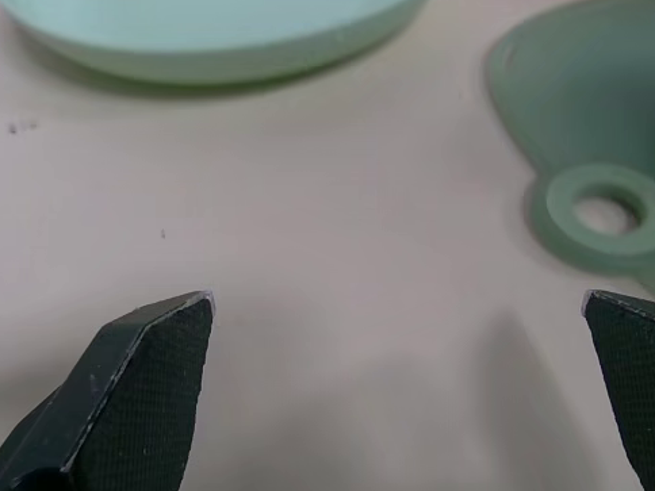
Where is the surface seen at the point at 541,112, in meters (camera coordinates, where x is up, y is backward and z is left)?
(0.045, -0.180, -0.073)

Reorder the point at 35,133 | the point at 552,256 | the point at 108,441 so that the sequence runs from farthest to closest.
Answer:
the point at 35,133
the point at 552,256
the point at 108,441

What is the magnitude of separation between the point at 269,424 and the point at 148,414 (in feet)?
0.137

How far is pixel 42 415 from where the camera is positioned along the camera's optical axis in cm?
6.2

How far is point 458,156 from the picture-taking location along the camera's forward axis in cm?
17.0

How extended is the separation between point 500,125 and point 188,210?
105 millimetres

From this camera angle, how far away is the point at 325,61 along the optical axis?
19.9cm

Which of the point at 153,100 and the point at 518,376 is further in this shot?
the point at 153,100

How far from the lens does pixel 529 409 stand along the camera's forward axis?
0.112m

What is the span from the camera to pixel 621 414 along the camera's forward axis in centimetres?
8.5

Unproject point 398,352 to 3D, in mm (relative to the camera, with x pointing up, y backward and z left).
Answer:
(-25, -124, -17)

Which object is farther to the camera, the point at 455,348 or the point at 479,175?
the point at 479,175

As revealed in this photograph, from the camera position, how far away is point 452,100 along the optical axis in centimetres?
19.0

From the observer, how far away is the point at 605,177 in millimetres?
154

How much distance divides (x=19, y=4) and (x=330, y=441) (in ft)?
0.700

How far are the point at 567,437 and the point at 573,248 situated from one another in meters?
0.054

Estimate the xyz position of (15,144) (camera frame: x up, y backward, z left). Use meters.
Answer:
(0.034, -0.184, 0.105)

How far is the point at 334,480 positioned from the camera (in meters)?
0.104

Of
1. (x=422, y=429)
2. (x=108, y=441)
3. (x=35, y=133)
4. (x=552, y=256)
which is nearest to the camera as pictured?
(x=108, y=441)

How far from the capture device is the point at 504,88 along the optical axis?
191mm

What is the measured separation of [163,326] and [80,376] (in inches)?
0.59

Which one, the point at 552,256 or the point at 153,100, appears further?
the point at 153,100

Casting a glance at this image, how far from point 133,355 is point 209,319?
27mm
